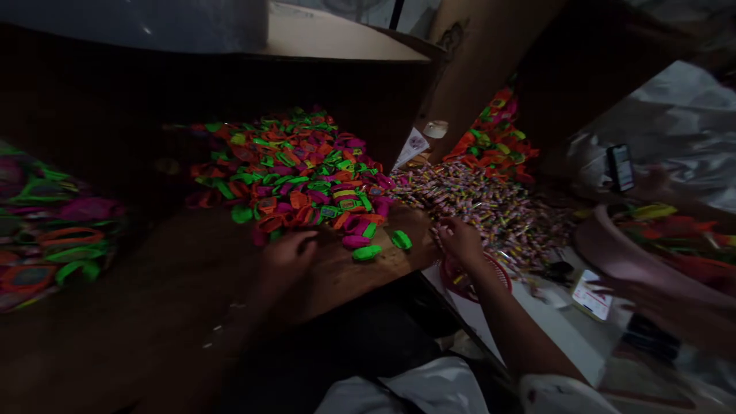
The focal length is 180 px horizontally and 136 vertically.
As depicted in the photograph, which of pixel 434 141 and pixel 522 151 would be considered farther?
pixel 522 151

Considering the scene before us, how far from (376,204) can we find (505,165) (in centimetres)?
54.5

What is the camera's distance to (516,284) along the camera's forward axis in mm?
422

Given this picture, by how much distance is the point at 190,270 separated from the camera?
1.071 feet

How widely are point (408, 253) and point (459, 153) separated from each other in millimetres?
476

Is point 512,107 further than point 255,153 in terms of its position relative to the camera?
Yes

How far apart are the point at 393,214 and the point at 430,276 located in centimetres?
21.0

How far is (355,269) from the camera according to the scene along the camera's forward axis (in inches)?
14.44

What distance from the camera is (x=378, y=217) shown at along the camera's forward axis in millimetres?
446

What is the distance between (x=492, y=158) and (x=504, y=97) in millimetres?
401

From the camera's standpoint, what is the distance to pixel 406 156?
58.4 cm

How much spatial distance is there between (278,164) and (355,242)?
0.385 metres

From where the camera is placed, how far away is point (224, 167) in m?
0.447

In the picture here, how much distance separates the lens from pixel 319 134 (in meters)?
0.552

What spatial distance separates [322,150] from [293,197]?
9.48 inches

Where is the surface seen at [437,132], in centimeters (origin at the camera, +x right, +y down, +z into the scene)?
(23.2, -30.7, 55.5)

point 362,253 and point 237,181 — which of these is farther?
point 237,181

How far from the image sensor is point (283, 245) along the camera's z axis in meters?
0.260

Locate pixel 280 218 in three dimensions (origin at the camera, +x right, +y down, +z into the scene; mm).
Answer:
(-174, 31, 386)

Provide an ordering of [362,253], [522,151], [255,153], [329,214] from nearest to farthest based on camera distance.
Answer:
[362,253] → [329,214] → [255,153] → [522,151]

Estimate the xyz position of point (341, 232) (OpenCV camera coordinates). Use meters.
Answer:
(-0.048, 0.077, 0.425)

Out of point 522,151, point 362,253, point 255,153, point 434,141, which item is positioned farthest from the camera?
point 522,151

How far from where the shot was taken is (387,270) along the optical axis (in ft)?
1.222
